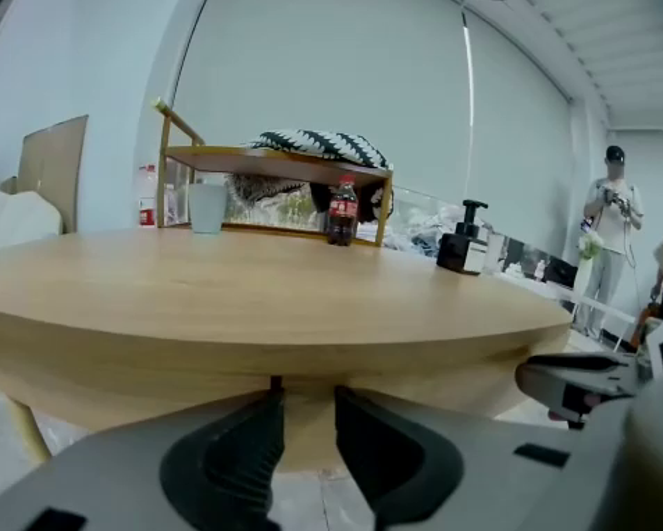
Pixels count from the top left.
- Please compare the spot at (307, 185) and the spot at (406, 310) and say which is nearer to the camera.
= spot at (406, 310)
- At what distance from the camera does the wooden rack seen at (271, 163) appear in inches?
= 23
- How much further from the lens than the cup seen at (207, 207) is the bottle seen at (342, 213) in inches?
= 4
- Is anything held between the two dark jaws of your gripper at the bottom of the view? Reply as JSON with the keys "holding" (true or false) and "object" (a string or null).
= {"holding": false, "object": null}
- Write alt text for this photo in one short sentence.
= An open robot gripper faces a light wooden table with a cup, a cola bottle, a black pump bottle and a small rack on it, while a person in a cap stands in the background.
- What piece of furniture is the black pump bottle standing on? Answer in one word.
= Table
